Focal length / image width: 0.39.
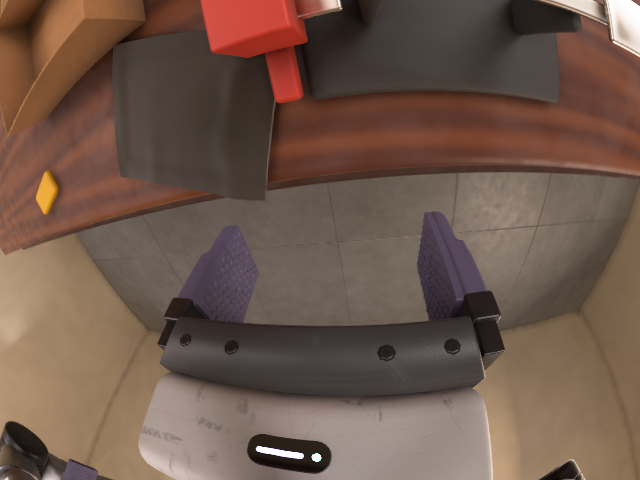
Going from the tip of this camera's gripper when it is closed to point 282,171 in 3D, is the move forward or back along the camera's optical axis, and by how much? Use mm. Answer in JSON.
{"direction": "forward", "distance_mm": 49}

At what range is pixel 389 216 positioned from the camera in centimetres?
115.0

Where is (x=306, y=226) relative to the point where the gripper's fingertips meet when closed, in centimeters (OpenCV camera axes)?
(-7.4, -7.1, 110.4)

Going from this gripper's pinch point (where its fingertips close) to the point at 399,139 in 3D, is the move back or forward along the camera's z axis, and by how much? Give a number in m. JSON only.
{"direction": "forward", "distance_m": 0.025}

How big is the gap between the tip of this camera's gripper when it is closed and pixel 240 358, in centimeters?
8.1

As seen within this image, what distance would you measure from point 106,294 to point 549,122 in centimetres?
302.1

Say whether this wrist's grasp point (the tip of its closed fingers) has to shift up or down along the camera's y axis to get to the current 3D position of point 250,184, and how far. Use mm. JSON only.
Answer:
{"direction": "up", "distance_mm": 46}

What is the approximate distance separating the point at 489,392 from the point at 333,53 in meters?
2.10

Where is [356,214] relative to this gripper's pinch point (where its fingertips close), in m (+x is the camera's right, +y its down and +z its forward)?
(0.167, -0.124, 1.033)

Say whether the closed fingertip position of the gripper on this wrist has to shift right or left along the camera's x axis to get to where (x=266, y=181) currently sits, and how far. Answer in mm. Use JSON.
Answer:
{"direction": "left", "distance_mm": 47}

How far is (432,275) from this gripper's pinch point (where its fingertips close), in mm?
54

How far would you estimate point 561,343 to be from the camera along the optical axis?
1.30 meters

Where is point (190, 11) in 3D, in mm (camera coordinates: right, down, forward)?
(-93, -164, 106)

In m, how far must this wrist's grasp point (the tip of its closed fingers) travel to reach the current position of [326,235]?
1.12

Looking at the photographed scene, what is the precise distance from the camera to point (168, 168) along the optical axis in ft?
0.59

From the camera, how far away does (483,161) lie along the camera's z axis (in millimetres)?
155

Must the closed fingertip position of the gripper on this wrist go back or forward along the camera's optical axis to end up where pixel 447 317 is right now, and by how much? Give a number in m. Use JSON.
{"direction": "back", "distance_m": 0.051}

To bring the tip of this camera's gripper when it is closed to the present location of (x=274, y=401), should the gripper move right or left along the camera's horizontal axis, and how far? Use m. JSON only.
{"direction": "left", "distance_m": 0.017}

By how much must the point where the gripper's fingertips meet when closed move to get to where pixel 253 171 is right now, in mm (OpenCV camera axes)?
(-56, -55, 45)

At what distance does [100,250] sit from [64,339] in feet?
3.09
